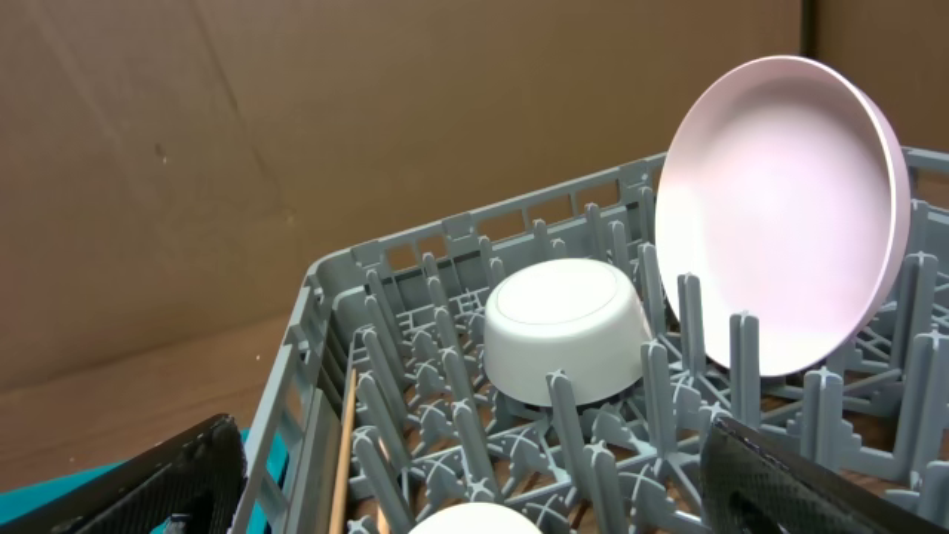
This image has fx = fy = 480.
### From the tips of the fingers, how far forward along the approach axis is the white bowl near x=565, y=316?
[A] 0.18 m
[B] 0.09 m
[A] 0.18 m

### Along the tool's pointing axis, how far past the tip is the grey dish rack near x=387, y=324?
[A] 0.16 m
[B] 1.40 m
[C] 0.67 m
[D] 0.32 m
[D] 0.32 m

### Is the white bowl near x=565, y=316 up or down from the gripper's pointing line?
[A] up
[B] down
[B] down

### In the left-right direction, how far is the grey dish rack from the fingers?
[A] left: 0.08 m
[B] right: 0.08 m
[A] left: 0.08 m

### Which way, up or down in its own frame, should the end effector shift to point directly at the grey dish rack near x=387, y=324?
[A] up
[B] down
[B] down

